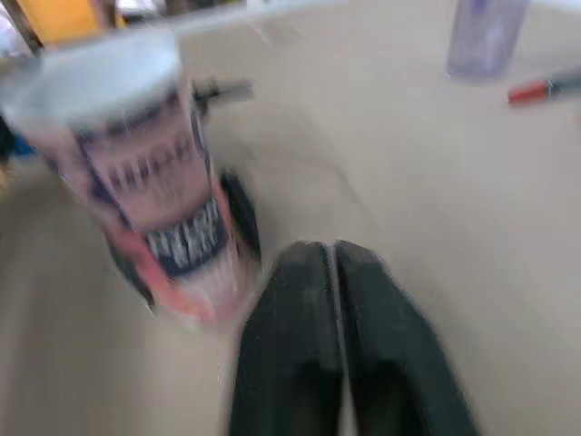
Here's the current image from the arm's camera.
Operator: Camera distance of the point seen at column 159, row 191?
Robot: about 14.3 cm
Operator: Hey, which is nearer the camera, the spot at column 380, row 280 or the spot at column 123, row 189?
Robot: the spot at column 380, row 280
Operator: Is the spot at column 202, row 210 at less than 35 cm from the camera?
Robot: yes
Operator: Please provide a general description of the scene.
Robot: A blurry view shows a pale, greyish-beige surface with a pink container bearing a printed label at the left. The dark fingers of a gripper extend up from the bottom edge. A purplish translucent object and a red and dark item are partly visible near the upper right.
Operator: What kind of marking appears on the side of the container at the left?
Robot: Printed lettering
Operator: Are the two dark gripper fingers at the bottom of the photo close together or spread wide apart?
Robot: Close together
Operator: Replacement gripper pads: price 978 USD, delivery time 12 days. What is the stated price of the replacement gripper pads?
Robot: The stated price of the replacement gripper pads is 978 USD.
